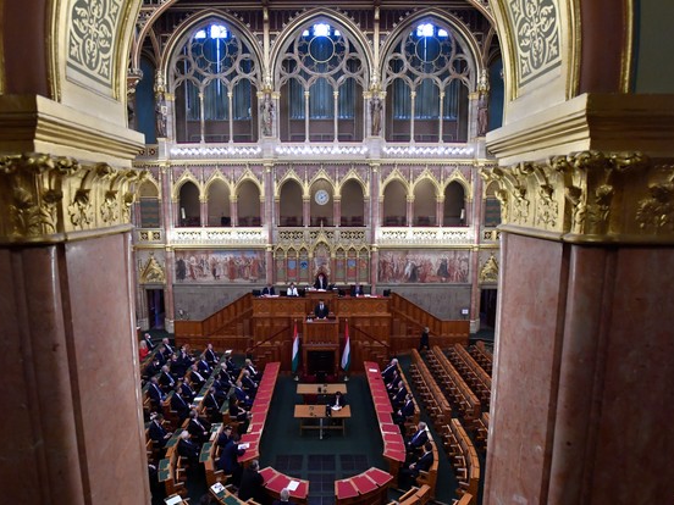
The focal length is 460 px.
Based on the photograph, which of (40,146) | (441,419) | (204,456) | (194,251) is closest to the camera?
(40,146)

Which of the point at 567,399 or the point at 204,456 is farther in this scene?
the point at 204,456

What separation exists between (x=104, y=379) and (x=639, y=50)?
12.4 ft

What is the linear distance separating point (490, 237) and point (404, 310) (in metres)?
5.37

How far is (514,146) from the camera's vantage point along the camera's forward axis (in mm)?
3367

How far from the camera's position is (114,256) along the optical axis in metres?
3.27

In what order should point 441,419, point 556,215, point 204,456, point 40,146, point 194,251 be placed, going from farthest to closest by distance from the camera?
point 194,251 → point 441,419 → point 204,456 → point 556,215 → point 40,146

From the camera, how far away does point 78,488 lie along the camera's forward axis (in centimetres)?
277

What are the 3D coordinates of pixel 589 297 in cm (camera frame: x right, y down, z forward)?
(144, 25, 271)

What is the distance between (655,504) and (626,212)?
1.77 m

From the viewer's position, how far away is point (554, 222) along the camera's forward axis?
2.87 m

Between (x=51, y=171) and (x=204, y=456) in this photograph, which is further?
(x=204, y=456)

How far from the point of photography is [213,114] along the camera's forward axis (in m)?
21.3

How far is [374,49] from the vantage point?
19985 millimetres

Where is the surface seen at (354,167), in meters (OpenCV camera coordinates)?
(0.77, -3.81, 20.75)

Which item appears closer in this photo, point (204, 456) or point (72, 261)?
point (72, 261)

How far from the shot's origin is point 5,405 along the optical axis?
2.59 m

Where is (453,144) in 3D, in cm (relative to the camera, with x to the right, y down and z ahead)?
(519, -484, 2090)

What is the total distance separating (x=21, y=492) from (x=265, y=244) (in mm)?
18084

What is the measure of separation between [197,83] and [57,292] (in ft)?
66.6

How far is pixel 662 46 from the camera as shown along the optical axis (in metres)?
2.58

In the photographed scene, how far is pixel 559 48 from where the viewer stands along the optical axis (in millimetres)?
2808

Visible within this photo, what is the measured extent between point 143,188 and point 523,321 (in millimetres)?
20033
